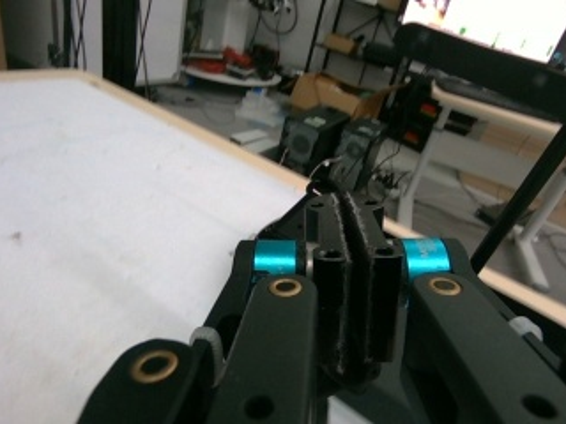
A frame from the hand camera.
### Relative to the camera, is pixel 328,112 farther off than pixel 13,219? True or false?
True.

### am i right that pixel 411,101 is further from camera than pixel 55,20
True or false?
True.

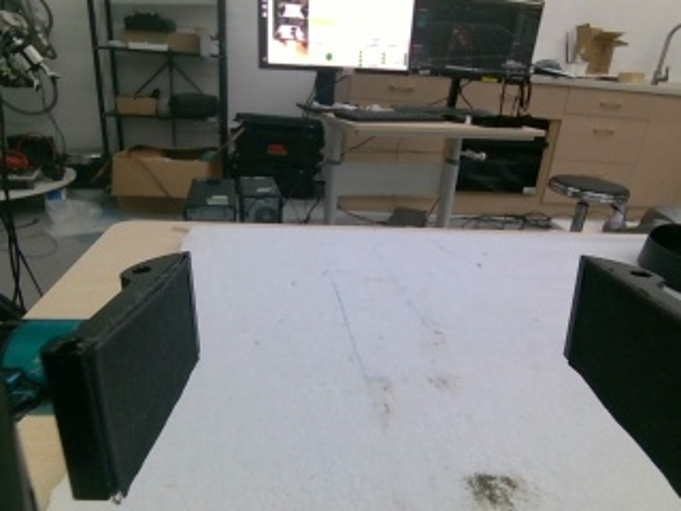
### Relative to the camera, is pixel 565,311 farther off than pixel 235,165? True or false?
False.

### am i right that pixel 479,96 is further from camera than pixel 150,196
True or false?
False.

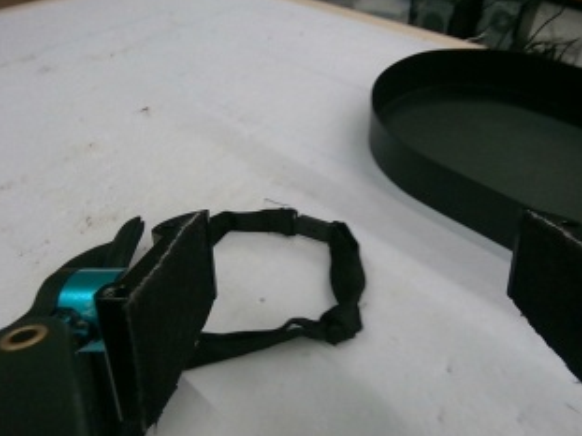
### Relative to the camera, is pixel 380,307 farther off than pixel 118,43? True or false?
False.

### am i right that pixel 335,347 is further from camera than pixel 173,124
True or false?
False.

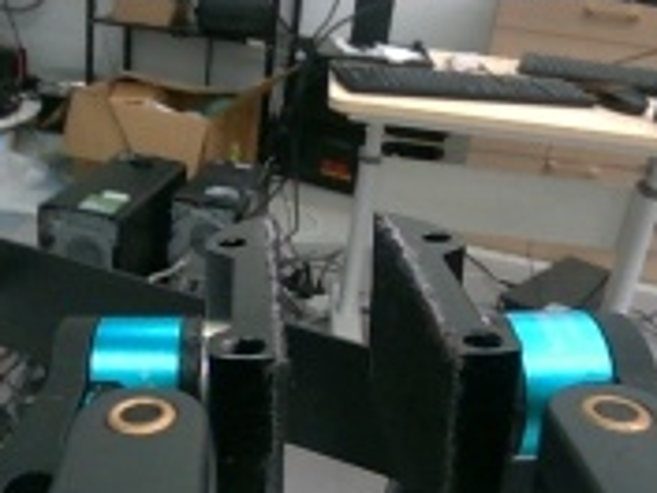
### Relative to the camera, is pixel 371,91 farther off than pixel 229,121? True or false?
False.

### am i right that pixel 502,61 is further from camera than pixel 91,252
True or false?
True.

